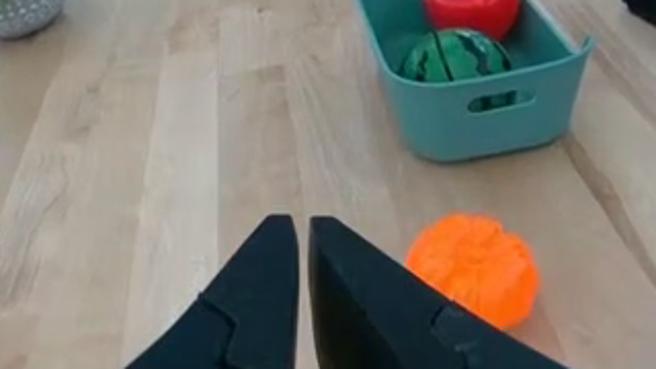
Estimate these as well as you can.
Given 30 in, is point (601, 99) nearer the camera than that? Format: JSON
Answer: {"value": true}
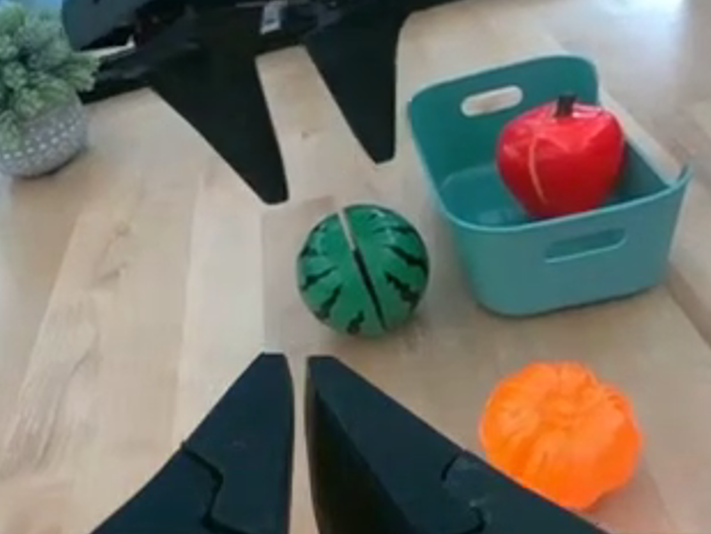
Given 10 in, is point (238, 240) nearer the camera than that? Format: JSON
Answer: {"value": false}
